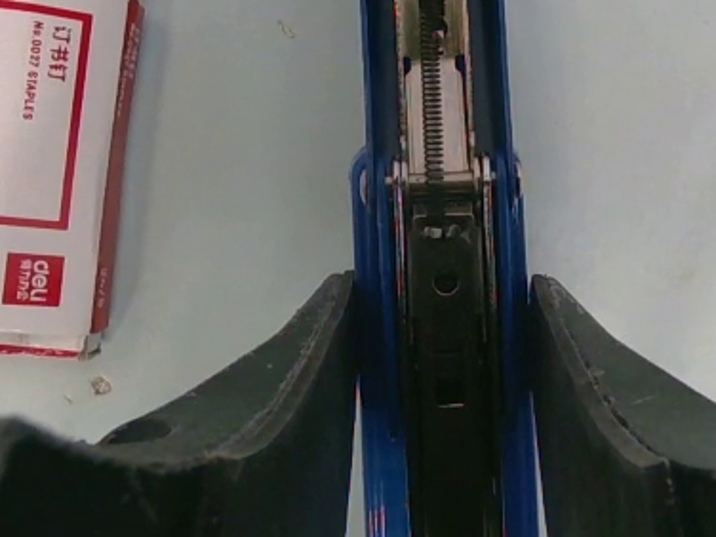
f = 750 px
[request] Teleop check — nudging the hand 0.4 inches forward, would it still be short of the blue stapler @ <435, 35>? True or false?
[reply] true
